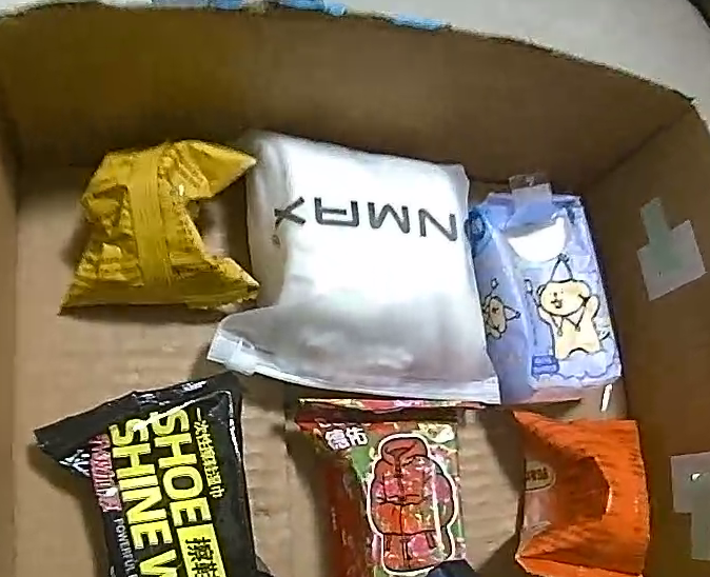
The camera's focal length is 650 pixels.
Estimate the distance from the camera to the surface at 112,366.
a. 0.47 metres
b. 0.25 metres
b. 0.25 metres
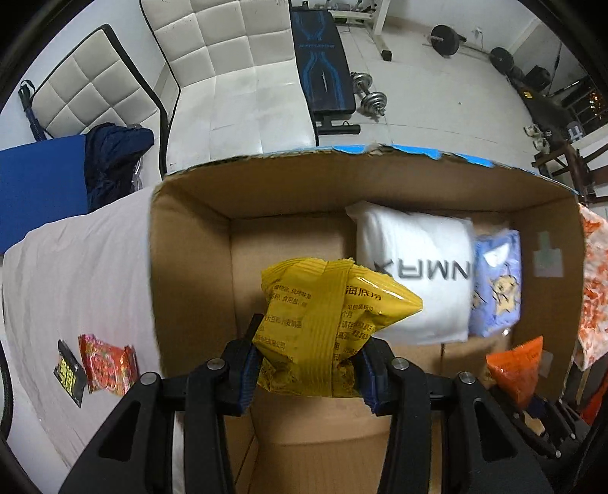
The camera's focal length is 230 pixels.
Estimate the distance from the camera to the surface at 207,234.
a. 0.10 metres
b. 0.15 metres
b. 0.15 metres
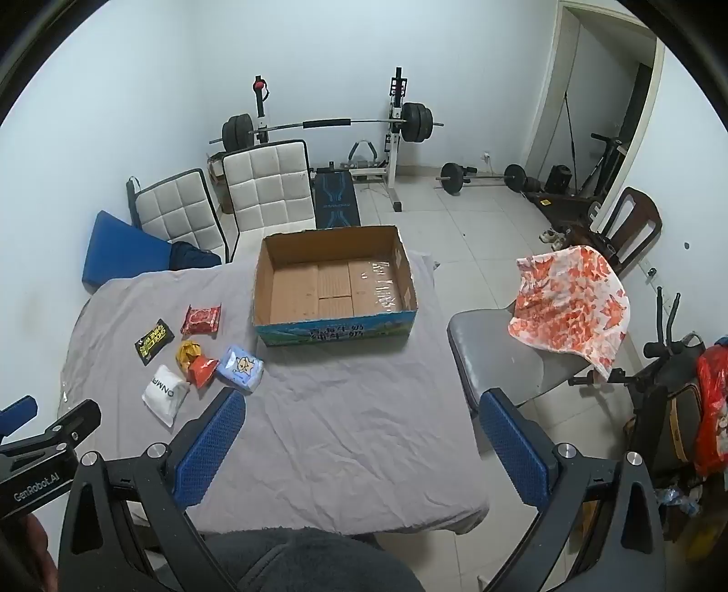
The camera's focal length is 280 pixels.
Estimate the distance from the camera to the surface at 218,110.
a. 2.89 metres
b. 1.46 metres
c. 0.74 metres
b. 1.46 metres
